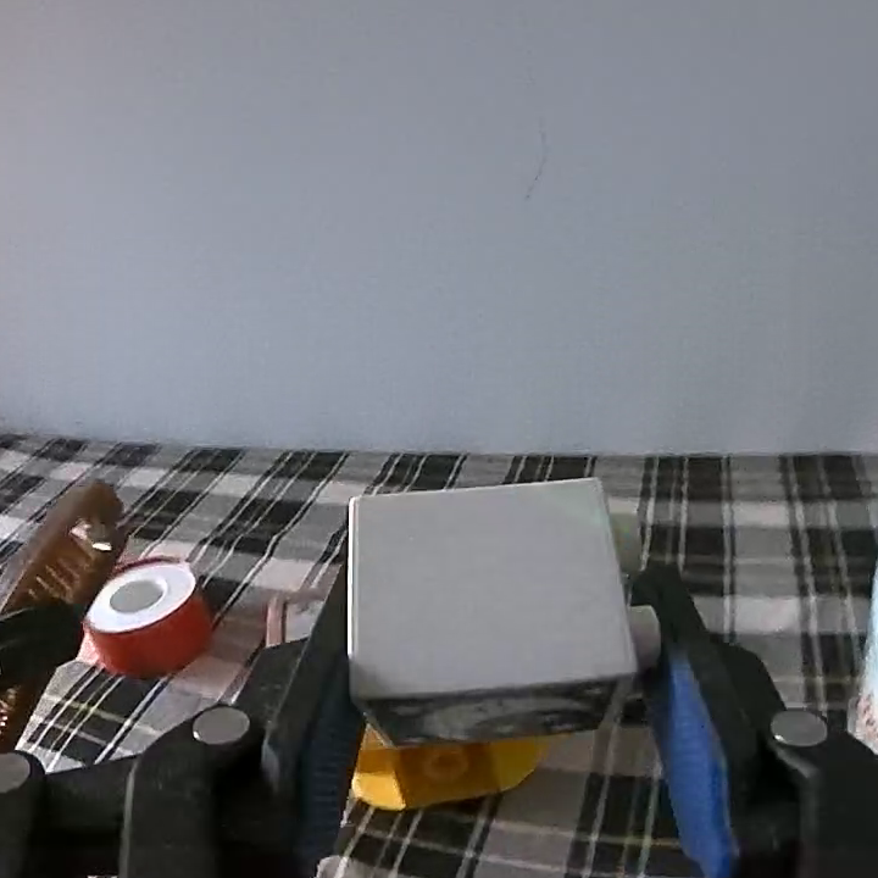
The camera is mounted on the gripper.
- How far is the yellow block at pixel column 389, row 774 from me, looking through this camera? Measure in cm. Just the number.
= 18.5
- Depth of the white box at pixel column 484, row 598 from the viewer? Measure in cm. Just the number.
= 9.6
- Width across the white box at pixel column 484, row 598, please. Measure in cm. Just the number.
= 3.7
